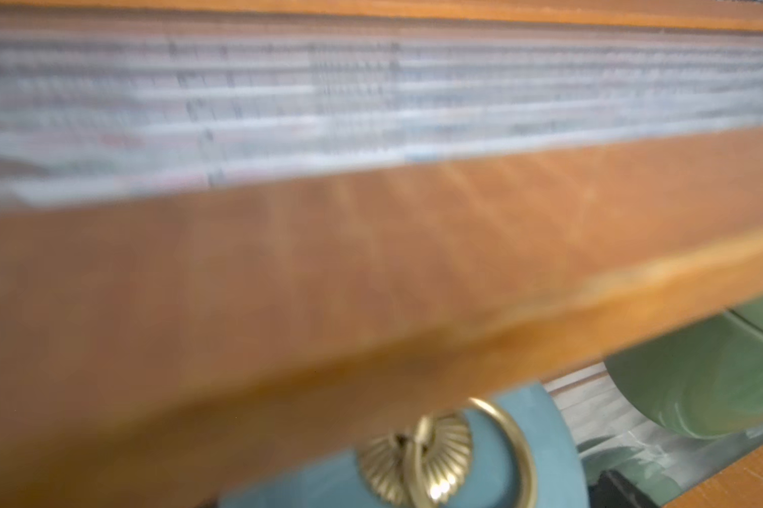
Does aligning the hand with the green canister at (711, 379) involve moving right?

Yes

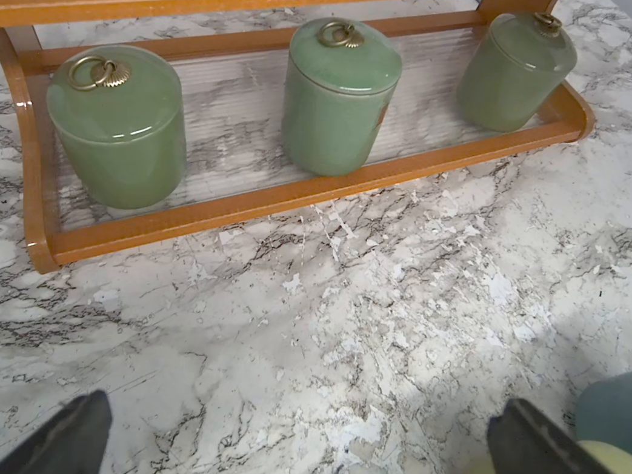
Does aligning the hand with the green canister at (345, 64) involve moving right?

Yes

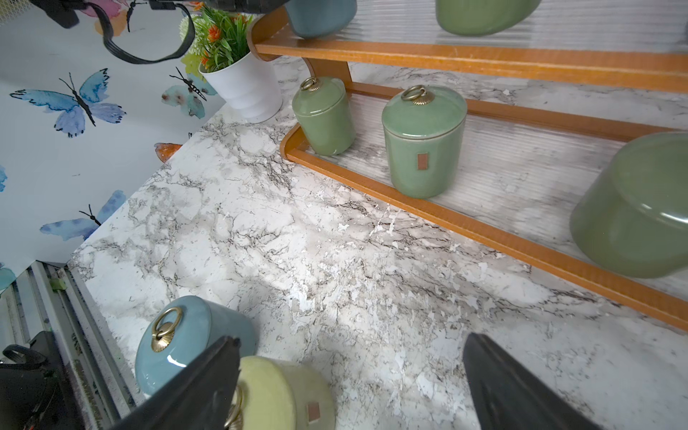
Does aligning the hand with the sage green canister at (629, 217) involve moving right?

Yes

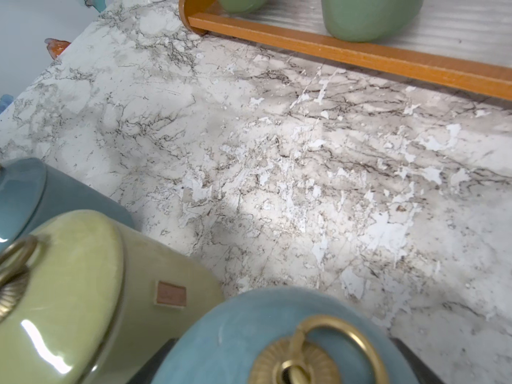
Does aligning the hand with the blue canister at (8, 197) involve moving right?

No

